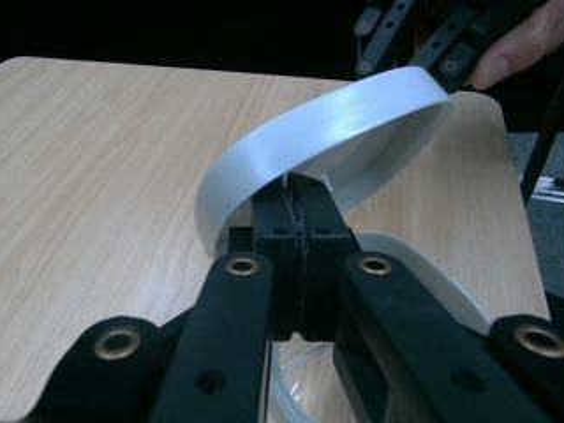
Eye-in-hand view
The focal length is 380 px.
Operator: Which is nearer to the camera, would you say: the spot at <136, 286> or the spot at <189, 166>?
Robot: The spot at <136, 286>.
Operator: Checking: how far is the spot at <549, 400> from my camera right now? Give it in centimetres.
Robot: About 5.3 cm.
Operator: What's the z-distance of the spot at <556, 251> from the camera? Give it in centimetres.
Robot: About 102.1 cm.
